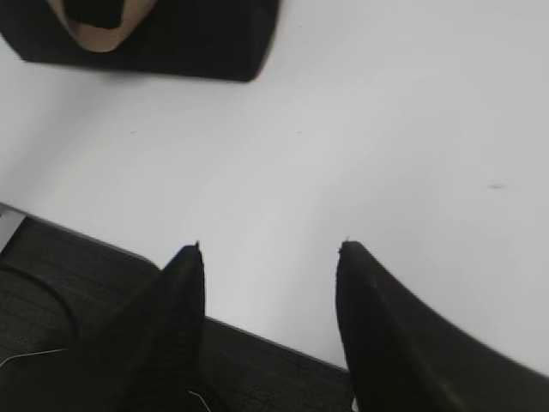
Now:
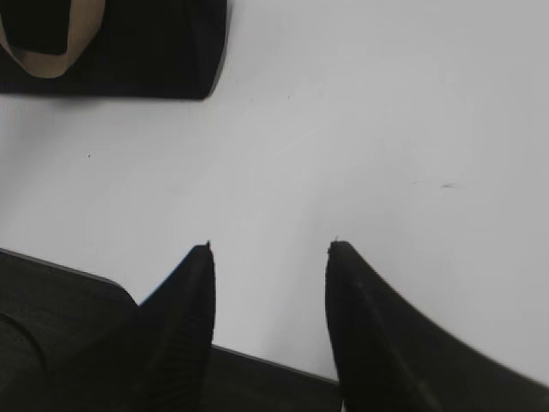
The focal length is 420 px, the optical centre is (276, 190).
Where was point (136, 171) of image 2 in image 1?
[178, 150]
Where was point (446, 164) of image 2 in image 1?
[496, 167]
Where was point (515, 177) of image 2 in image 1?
out of view
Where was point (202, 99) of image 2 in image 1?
[246, 82]
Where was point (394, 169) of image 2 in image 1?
[440, 168]
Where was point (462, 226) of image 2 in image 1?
[508, 233]
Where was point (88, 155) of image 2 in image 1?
[133, 131]
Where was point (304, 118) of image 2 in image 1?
[349, 109]
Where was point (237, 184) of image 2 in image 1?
[276, 171]
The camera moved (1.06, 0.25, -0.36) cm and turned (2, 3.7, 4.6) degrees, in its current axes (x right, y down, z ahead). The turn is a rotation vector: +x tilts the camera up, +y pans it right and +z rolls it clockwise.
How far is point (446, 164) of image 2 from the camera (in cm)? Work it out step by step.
In image 1: (496, 167)
Lens distortion: small
Corrected for the turn = (496, 167) rotated by (-2, -3.7, -4.6) degrees = (460, 166)
Disparity in x = 460 − 446 = 14 px
Pixels from centre = 460 − 276 = 184 px
Depth = (focal length × move right − pixels from centre × move ahead) / disparity = (420 × 1.06 − 184 × (-0.36)) / 14 = (445.2 − (-66.24)) / 14 = 511.44 / 14 = 36.5 cm
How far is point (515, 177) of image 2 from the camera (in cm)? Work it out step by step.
In image 1: out of view, so can't triangulate
Depth ≈ 35.6 cm
